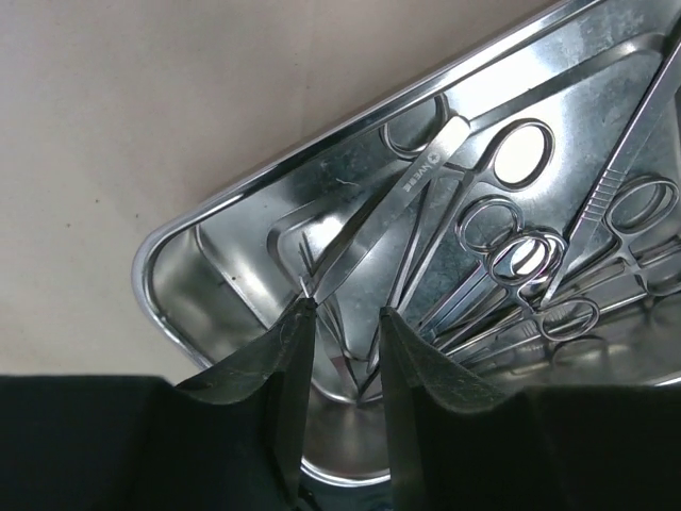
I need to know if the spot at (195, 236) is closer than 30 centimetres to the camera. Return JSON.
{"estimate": true}
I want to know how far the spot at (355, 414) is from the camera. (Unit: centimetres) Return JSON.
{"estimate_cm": 23}
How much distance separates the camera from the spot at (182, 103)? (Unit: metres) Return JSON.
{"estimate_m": 0.15}
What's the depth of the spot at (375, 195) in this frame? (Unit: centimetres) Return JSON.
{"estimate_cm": 17}
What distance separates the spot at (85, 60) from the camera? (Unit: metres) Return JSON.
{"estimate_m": 0.14}
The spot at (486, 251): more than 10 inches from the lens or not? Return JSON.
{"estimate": false}
